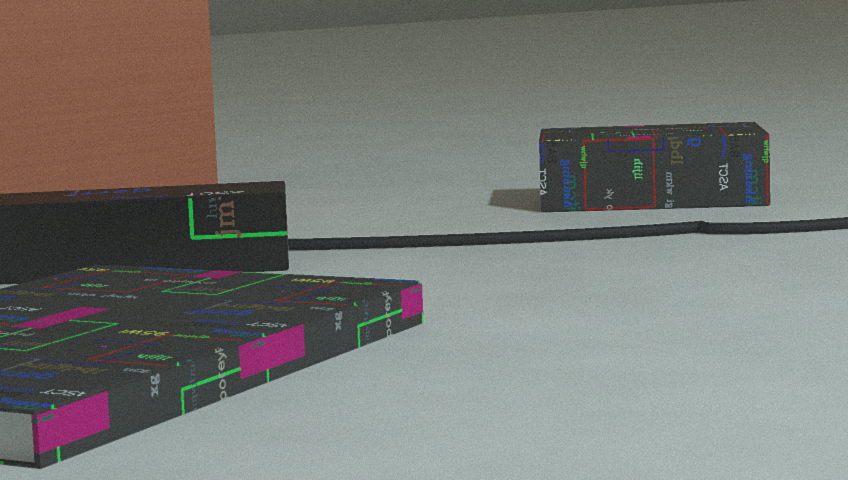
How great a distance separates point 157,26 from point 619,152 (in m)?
0.279

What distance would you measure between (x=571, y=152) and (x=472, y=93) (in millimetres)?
993

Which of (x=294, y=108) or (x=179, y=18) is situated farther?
(x=294, y=108)

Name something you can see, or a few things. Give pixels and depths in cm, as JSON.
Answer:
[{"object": "box", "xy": [654, 167], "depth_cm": 99.8}]

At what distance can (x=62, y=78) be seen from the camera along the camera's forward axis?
103.1cm

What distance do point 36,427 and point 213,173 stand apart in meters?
0.618

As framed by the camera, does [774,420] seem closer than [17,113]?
Yes

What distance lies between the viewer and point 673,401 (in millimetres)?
564

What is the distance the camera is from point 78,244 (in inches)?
32.80

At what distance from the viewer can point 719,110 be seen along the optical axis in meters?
1.639

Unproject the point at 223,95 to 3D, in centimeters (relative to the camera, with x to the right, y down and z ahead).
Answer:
(-22.4, -16.1, 211.7)

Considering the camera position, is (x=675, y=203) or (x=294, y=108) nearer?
(x=675, y=203)

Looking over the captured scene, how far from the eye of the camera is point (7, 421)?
51.9 cm

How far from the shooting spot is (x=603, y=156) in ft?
3.279

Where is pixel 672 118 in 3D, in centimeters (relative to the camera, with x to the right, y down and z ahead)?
(20.7, -10.1, 157.5)

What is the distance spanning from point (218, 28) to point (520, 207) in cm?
339.8

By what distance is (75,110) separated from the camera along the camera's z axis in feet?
3.410

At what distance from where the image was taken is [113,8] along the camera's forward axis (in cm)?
105.6
